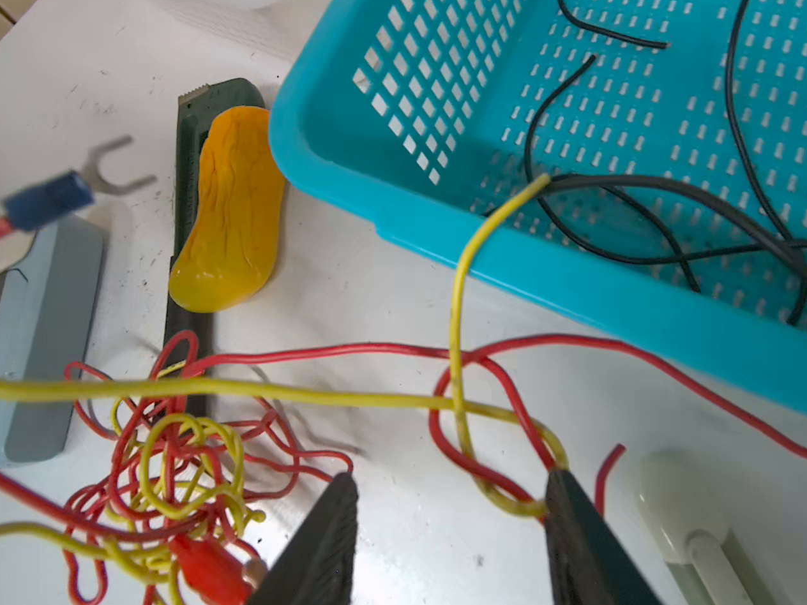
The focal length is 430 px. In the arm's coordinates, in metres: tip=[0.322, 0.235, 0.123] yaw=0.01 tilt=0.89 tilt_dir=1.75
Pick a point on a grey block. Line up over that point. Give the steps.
Grey block: pixel (35, 344)
Where the gripper would land: (496, 469)
Offset right in the image ≈ -0.257 m
Offset up in the image ≈ 0.061 m
Image right, in the arm's axes = (cos(yaw), sin(yaw)) = (cos(0.01), sin(0.01)) = (1.000, 0.010)
Image up, in the arm's axes = (-sin(yaw), cos(yaw)) = (-0.010, 1.000)
Move = offset right × image right + offset up × image up = -0.257 × (1.000, 0.010) + 0.061 × (-0.010, 1.000) = (-0.258, 0.058) m
New position = tip + move = (0.322, 0.235) + (-0.258, 0.058) = (0.064, 0.293) m
Distance to move = √((-0.258)² + 0.058²) = 0.264 m
Lined up before moving (within 0.02 m)? 0.264 ≥ 0.02, so no
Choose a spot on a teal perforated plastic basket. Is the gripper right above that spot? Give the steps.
Teal perforated plastic basket: pixel (552, 277)
Where the gripper would land: (496, 469)
Offset right in the image ≈ 0.028 m
Offset up in the image ≈ 0.048 m
Image right, in the arm's axes = (cos(yaw), sin(yaw)) = (cos(0.01), sin(0.01)) = (1.000, 0.010)
Image up, in the arm's axes = (-sin(yaw), cos(yaw)) = (-0.010, 1.000)
Move = offset right × image right + offset up × image up = 0.028 × (1.000, 0.010) + 0.048 × (-0.010, 1.000) = (0.028, 0.048) m
New position = tip + move = (0.322, 0.235) + (0.028, 0.048) = (0.350, 0.283) m
Distance to move = √(0.028² + 0.048²) = 0.056 m
Lined up (within 0.02 m)? 0.056 ≥ 0.02, so no
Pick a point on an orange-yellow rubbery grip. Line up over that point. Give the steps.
Orange-yellow rubbery grip: pixel (230, 212)
Where the gripper would land: (496, 469)
Offset right in the image ≈ -0.134 m
Offset up in the image ≈ 0.118 m
Image right, in the arm's axes = (cos(yaw), sin(yaw)) = (cos(0.01), sin(0.01)) = (1.000, 0.010)
Image up, in the arm's axes = (-sin(yaw), cos(yaw)) = (-0.010, 1.000)
Move = offset right × image right + offset up × image up = -0.134 × (1.000, 0.010) + 0.118 × (-0.010, 1.000) = (-0.135, 0.117) m
New position = tip + move = (0.322, 0.235) + (-0.135, 0.117) = (0.187, 0.352) m
Distance to move = √((-0.135)² + 0.117²) = 0.179 m
Lined up before moving (within 0.02 m)? 0.179 ≥ 0.02, so no
